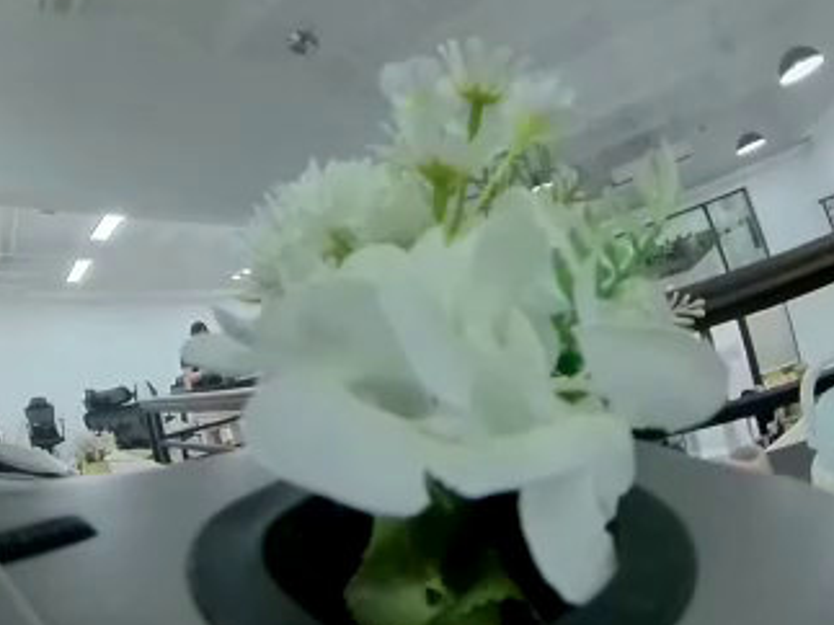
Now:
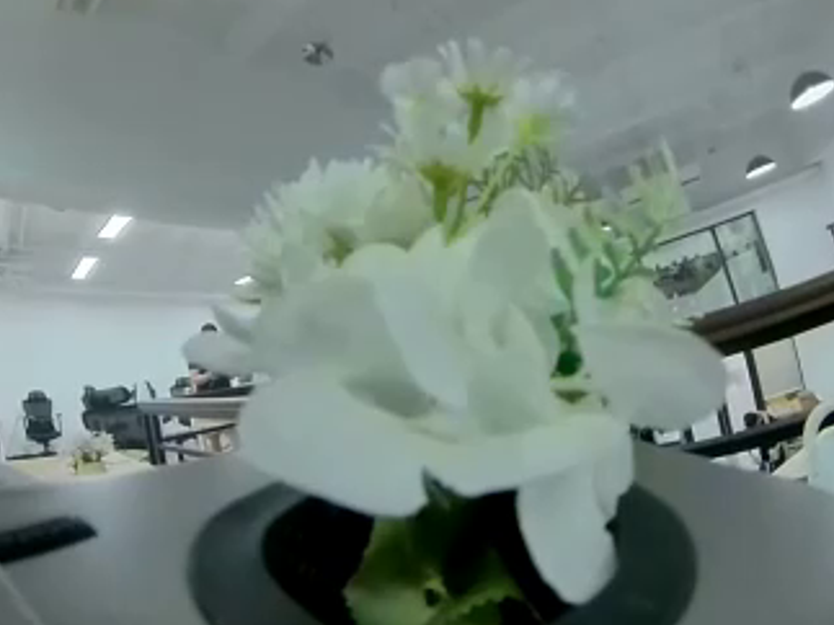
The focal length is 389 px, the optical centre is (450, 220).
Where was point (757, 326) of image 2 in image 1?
[749, 293]
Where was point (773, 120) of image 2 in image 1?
[762, 96]
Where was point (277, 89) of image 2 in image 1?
[264, 81]
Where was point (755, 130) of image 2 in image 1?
[744, 107]
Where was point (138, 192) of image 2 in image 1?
[128, 191]
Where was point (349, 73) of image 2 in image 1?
[336, 62]
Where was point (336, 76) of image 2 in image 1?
[323, 66]
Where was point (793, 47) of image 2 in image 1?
[781, 24]
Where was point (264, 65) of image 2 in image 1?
[250, 58]
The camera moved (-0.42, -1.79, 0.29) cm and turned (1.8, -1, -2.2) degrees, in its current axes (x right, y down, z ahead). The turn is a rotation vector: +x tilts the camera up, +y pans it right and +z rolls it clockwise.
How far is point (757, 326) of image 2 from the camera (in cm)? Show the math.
In image 1: (749, 293)
Lens distortion: too large to triangulate
Estimated depth ≈ 53.5 cm
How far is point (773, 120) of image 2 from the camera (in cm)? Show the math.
In image 1: (762, 96)
Lens distortion: too large to triangulate
Estimated depth ≈ 479.1 cm
